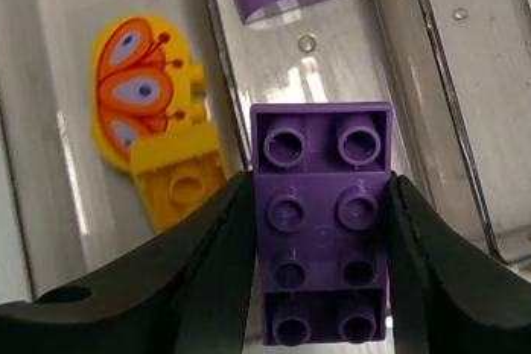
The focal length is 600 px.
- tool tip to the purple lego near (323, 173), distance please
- Approximately 0.013 m
